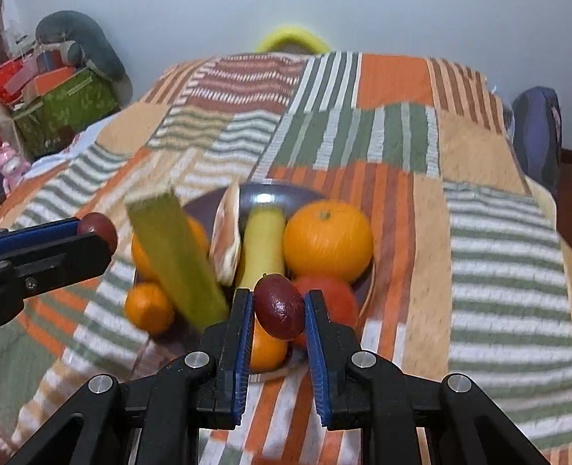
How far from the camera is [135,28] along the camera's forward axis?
1.159 meters

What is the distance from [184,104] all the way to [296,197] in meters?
0.308

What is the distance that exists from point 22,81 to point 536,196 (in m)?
1.887

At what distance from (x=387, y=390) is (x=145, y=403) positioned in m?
0.059

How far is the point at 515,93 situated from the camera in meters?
1.016

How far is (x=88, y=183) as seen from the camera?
379 mm

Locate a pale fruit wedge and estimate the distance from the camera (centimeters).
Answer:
(229, 237), 23.0 centimeters

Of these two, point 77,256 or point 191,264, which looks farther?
point 191,264

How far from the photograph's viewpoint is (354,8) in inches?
38.29

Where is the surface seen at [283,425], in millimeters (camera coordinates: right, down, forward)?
(-1, 124, 176)

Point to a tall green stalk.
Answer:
(175, 257)

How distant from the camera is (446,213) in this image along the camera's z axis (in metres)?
0.268

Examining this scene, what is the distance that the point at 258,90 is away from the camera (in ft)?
1.576

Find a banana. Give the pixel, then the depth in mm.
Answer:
(262, 243), 237 mm

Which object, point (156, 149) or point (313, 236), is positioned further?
point (156, 149)

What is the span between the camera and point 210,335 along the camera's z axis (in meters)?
0.090

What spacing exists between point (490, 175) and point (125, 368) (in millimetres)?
416

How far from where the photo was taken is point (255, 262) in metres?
0.224

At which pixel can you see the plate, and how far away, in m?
[279, 191], 0.301 m

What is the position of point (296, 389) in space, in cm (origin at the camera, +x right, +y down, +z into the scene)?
(0.8, 10.4, 19.2)

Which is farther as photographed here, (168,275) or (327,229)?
(327,229)
